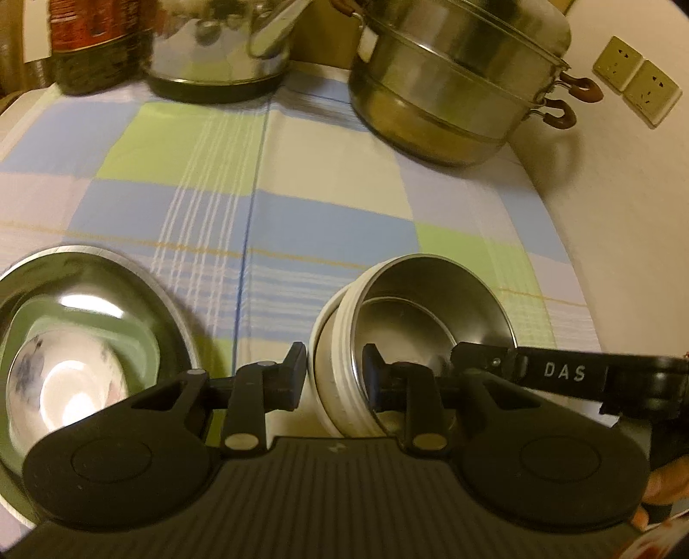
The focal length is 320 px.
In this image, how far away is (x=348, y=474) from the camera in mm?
51

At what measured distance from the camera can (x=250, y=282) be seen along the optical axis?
0.821 feet

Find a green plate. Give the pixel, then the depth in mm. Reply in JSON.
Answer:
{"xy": [142, 344], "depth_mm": 188}

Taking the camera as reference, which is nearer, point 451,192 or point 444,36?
point 444,36

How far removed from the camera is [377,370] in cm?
11.0

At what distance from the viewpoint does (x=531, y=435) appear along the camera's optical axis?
0.181 feet

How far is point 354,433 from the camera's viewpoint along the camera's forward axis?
120 millimetres

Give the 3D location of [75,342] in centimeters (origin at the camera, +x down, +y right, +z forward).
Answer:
(4.8, -18.1, 16.5)

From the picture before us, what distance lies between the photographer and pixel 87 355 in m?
0.166

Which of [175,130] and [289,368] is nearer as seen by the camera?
[289,368]

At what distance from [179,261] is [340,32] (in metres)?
0.462

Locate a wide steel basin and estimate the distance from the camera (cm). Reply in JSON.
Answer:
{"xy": [129, 284], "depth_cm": 19.0}

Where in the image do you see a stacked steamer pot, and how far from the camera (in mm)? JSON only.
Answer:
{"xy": [452, 82], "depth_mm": 296}

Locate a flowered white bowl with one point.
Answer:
(65,383)

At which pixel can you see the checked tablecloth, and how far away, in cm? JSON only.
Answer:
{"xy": [327, 224], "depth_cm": 30.2}

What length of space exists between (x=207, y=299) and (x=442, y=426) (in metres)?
0.208

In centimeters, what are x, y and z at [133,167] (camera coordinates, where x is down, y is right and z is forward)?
(-10.8, -20.9, 27.2)

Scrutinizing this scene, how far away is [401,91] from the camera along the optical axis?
1.088ft

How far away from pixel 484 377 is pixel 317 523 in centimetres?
7.0

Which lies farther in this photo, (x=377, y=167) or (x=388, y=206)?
(x=377, y=167)

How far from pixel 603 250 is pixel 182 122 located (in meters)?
0.597

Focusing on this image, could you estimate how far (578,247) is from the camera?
15.70 inches
